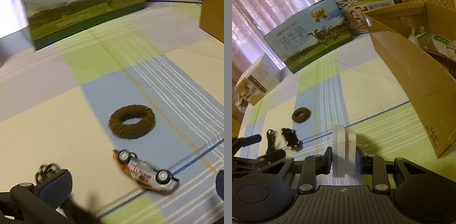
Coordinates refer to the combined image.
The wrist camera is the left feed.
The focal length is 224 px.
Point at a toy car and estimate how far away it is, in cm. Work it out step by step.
Location: (145, 174)
Edge pixels: (115, 158), (175, 188)
Apparent span = √((175 − 115)² + (188 − 158)²) = 67 px
Actual span ≈ 5.9 cm
Distance from the camera = focal length × actual span / apparent span = 224 × 5.9 / 67 = 19.7 cm
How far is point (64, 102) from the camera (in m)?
0.277
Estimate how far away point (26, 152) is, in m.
0.226
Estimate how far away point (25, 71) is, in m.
0.323
